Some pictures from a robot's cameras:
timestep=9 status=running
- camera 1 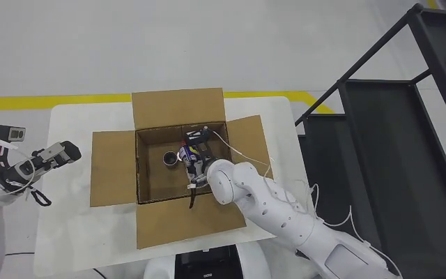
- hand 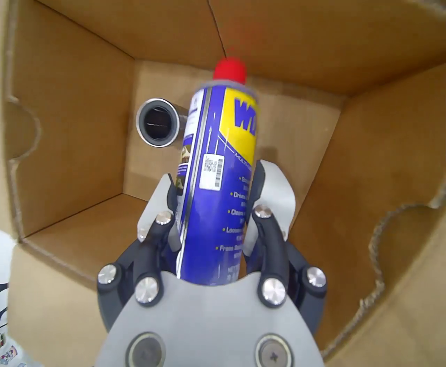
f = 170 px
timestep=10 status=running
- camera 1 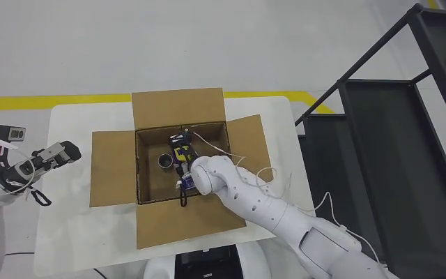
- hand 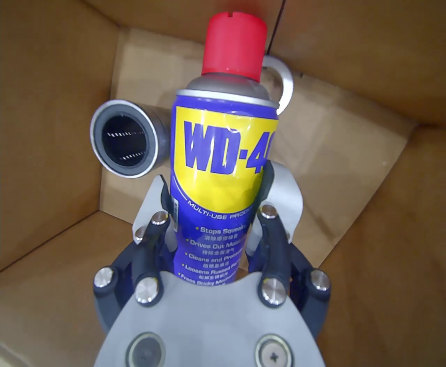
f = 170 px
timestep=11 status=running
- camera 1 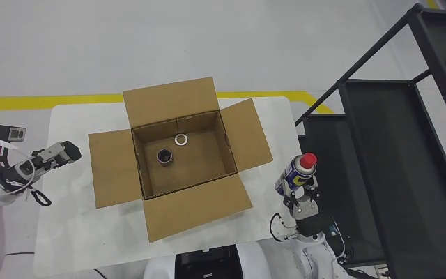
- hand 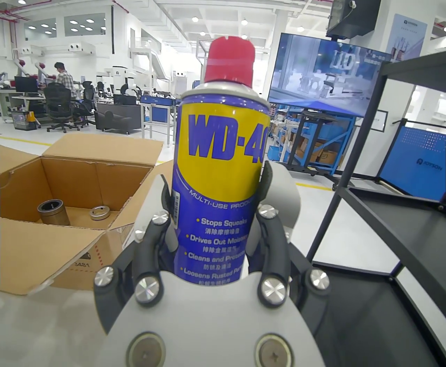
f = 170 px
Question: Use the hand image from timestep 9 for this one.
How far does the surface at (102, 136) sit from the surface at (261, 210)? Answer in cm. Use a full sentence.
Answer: The distance separating the surface at (261, 210) and the surface at (102, 136) is roughly 23.4 cm.

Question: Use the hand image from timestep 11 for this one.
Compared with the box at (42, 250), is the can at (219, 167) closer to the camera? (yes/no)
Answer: Yes.

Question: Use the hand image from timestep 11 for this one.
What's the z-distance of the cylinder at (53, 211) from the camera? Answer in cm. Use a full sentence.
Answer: The distance from the camera to the cylinder at (53, 211) is 35.1 cm.

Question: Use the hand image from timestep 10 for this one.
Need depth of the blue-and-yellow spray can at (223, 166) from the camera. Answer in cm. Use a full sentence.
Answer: From the look of it, the blue-and-yellow spray can at (223, 166) is 8.7 cm from the camera.

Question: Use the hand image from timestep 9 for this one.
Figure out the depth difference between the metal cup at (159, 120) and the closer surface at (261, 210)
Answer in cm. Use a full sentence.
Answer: The depth of the metal cup at (159, 120) exceeds that of the surface at (261, 210) by 10.2 cm.

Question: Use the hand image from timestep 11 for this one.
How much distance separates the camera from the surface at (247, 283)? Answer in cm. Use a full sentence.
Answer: The depth of the surface at (247, 283) is 6.0 cm.

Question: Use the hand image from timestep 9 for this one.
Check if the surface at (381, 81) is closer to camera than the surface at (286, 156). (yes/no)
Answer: Yes.

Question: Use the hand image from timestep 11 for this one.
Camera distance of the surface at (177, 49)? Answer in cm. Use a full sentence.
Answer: Looking through the camera, the surface at (177, 49) is about 576.4 cm away.

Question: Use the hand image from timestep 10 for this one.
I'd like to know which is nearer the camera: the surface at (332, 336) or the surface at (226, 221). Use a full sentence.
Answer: Of the surface at (332, 336) and the surface at (226, 221), nearest the camera position is the surface at (226, 221).

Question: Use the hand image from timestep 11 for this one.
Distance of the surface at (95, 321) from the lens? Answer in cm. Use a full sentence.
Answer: The scene depth at the surface at (95, 321) is 25.0 cm.

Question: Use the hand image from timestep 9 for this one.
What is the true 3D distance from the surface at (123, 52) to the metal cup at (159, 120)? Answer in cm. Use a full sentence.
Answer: The distance from the surface at (123, 52) to the metal cup at (159, 120) is 13.4 cm.

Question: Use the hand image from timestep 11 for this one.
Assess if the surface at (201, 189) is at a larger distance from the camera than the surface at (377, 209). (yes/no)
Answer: No.

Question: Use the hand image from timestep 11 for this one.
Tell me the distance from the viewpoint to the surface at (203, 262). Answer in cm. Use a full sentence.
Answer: Measured from the camera, the surface at (203, 262) is 10.0 cm away.

